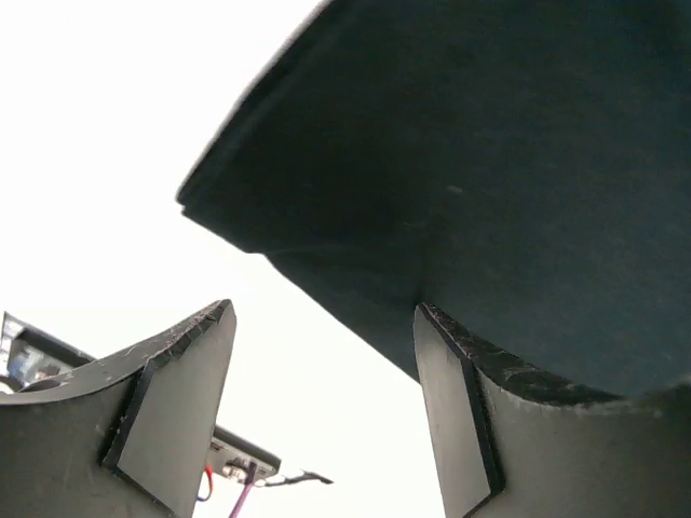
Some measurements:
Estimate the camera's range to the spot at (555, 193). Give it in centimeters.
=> approx. 12.1 centimeters
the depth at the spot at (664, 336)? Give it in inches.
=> approx. 5.7 inches
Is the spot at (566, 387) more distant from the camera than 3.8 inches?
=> no
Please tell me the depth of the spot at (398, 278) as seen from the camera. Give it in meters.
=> approx. 0.150 meters
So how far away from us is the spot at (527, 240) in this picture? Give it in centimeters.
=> approx. 13.3 centimeters
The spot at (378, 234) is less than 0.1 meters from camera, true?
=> no
